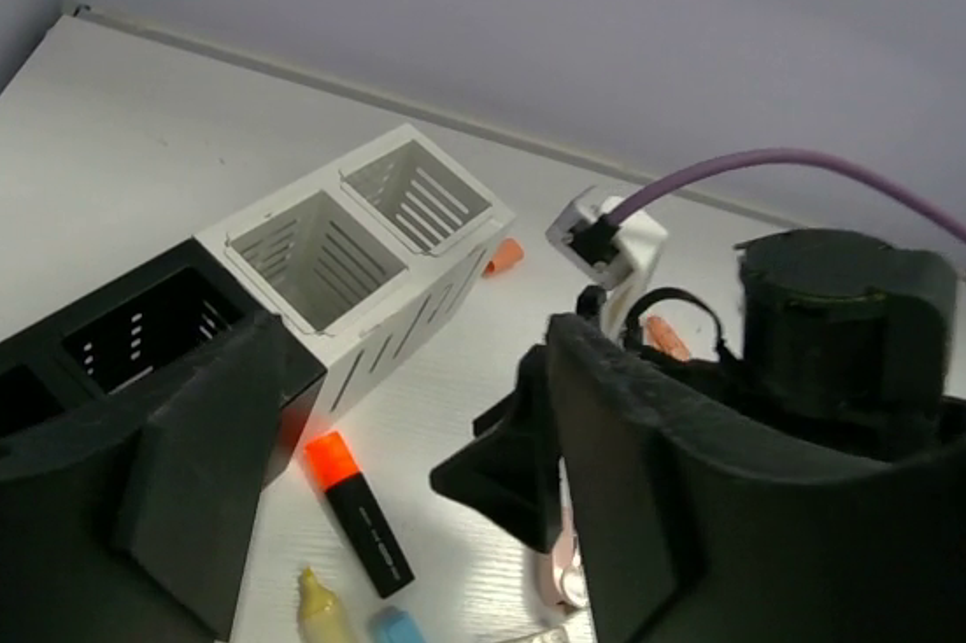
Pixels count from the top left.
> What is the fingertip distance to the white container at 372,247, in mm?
272
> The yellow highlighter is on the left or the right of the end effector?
left
